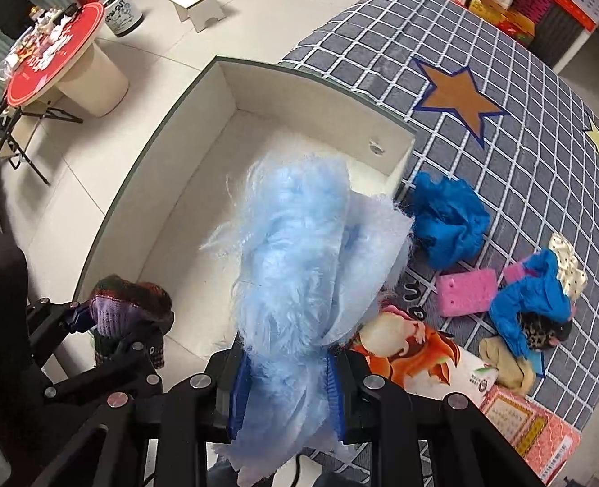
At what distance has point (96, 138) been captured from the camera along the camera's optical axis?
96.3 cm

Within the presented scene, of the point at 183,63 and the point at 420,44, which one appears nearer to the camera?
the point at 420,44

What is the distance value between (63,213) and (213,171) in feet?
3.828

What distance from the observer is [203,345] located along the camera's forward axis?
0.832 feet

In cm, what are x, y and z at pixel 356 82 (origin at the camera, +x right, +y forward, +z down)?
(7.0, 29.4, -19.7)

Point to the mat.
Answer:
(535, 166)

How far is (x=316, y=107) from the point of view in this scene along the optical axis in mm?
228

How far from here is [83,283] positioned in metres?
0.183

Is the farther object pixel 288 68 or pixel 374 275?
pixel 288 68

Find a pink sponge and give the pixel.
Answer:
[467,292]

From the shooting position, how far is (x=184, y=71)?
99.1 centimetres

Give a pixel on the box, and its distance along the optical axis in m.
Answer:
(206,85), 0.213 m

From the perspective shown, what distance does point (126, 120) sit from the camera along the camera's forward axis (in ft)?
3.165

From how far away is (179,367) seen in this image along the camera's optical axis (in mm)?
235

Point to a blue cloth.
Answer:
(449, 220)

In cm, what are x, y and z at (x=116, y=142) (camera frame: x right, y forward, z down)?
(-78.1, 95.0, -44.6)

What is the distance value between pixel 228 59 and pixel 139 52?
4.724 feet

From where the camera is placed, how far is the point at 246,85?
0.233 metres

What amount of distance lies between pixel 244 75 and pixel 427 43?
0.957 ft

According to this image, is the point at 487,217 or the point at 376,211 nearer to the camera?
the point at 376,211

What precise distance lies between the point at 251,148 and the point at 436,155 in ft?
0.667
